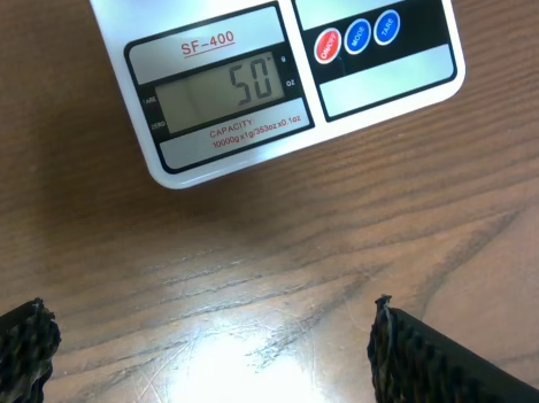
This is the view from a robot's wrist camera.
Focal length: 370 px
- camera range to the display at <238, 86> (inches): 6
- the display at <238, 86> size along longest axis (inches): 2
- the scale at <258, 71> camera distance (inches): 6
